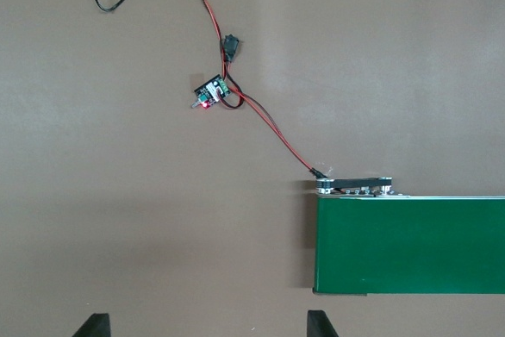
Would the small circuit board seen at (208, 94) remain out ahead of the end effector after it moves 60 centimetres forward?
No

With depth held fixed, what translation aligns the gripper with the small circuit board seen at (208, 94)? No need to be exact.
Move 3 centimetres to the left and 19 centimetres up to align with the small circuit board seen at (208, 94).

